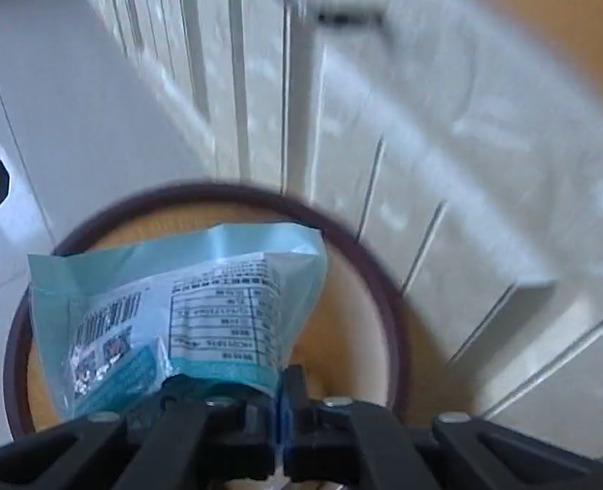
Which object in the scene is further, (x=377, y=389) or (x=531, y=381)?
(x=377, y=389)

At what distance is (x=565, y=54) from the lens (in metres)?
0.12

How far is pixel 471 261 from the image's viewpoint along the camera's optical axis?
25.1 cm

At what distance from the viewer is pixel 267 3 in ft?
0.98

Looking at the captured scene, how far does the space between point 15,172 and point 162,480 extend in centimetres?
75.5

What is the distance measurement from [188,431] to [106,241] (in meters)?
0.30

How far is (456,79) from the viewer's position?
198mm

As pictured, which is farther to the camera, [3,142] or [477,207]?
[3,142]

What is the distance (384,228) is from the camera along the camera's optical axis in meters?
0.31

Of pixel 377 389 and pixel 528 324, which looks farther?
pixel 377 389

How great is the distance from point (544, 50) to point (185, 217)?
0.905 feet

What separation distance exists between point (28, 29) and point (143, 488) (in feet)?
3.47

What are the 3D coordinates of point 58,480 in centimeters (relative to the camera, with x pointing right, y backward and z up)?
(-3.3, -6.4, -3.3)

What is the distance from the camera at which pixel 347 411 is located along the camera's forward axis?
3.84 inches

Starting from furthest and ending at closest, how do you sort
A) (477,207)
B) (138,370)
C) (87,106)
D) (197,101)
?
(87,106) > (197,101) > (477,207) > (138,370)

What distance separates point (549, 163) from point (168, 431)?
156mm

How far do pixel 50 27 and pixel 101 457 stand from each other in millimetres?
1015

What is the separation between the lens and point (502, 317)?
24.8 cm

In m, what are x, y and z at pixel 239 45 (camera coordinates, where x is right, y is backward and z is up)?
(-0.043, -0.365, 0.142)

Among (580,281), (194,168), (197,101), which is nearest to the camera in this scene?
(580,281)

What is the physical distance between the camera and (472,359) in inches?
11.46

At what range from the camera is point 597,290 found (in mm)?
182

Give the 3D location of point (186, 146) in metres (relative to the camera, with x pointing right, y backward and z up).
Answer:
(-0.158, -0.722, 0.136)
